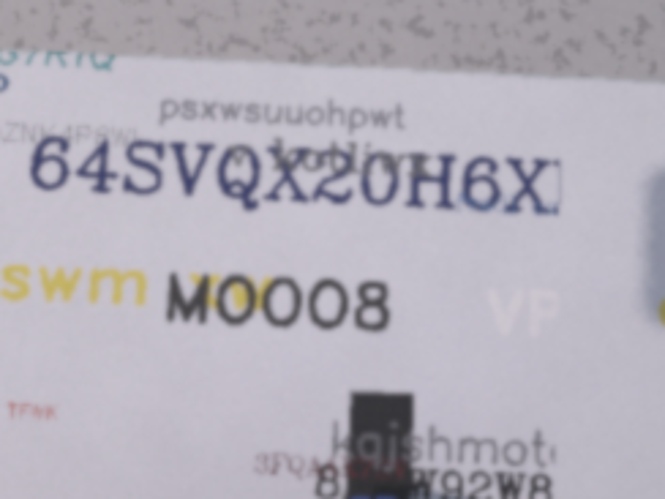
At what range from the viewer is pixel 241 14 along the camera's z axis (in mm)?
194

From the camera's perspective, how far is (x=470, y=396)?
12.8 cm

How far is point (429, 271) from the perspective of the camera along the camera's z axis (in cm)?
13.0

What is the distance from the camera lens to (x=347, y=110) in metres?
0.13

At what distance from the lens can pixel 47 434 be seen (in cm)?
13.1

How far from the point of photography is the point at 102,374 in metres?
0.13

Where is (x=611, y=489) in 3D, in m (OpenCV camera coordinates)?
(0.048, 0.041, 0.125)

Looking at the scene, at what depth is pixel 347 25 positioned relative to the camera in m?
0.19

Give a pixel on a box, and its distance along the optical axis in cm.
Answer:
[238, 347], 13.0 cm

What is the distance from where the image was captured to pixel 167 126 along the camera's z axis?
0.439ft

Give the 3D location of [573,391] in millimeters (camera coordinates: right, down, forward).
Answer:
(42, 25, 127)
